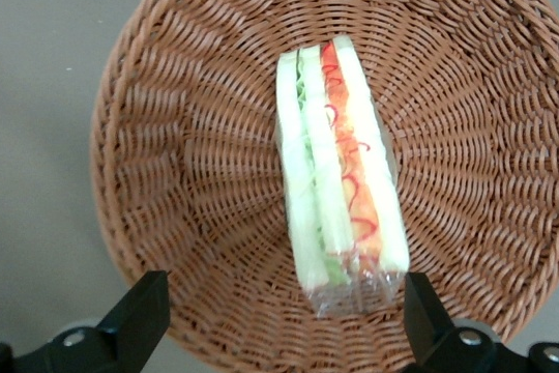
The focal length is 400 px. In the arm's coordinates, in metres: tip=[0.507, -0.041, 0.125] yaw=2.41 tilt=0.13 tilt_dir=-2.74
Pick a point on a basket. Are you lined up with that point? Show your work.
Basket: at (193, 103)
Where the gripper would land: (290, 273)
Error right in the picture: about -0.064 m
Error up in the picture: about 0.079 m
Picture right, in the arm's axes = (cos(yaw), sin(yaw)) = (cos(2.41), sin(2.41)) = (-0.744, 0.668)
Picture up, in the arm's axes = (-sin(yaw), cos(yaw)) = (-0.668, -0.744)
Move = error right * picture right + error up * picture up = -0.064 * (-0.744, 0.668) + 0.079 * (-0.668, -0.744) = (-0.005, -0.102) m
New position = tip + move = (0.507, -0.041) + (-0.005, -0.102) = (0.502, -0.143) m
Length of the move = sqrt((-0.005)^2 + (-0.102)^2) = 0.102 m
Lined up (within 0.02 m)? 0.102 >= 0.02, so no
